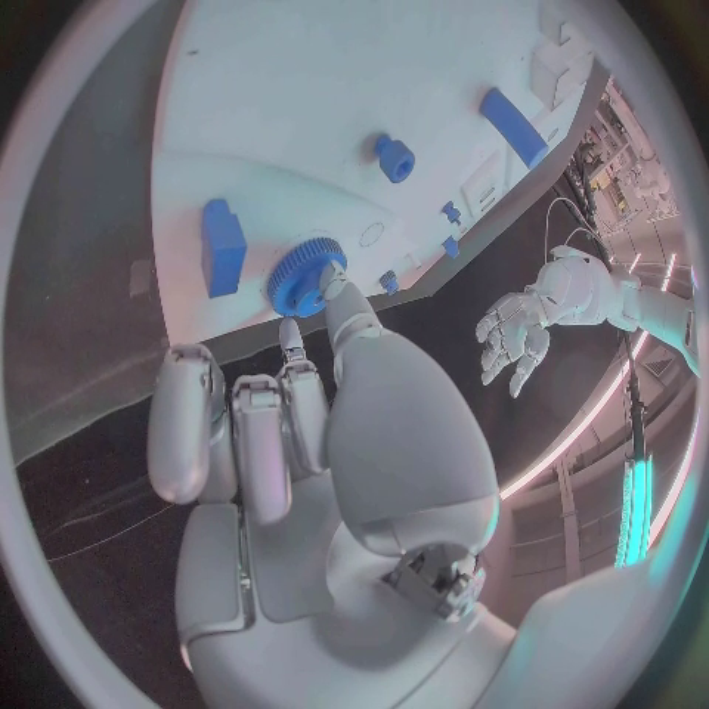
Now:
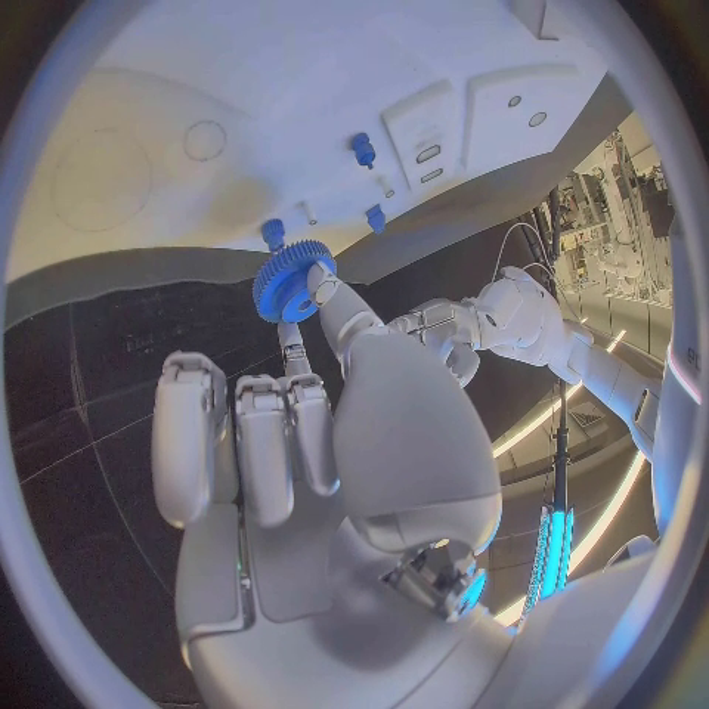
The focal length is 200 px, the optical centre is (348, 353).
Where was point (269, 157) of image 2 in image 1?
[400, 233]
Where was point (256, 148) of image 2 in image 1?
[395, 230]
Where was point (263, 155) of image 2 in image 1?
[397, 233]
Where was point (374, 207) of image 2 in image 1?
[449, 238]
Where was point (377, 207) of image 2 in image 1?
[451, 237]
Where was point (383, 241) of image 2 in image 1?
[450, 256]
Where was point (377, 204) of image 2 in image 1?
[450, 235]
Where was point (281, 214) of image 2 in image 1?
[394, 265]
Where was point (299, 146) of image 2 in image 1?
[416, 222]
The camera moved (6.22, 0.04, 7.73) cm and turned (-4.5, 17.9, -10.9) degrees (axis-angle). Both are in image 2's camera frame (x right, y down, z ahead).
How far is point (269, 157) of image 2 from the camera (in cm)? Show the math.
Same point in image 1: (400, 233)
Lens distortion: too large to triangulate
Estimated depth: about 9.7 cm
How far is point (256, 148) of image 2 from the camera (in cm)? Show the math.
Same point in image 1: (395, 230)
Lens distortion: too large to triangulate
Estimated depth: about 8.6 cm
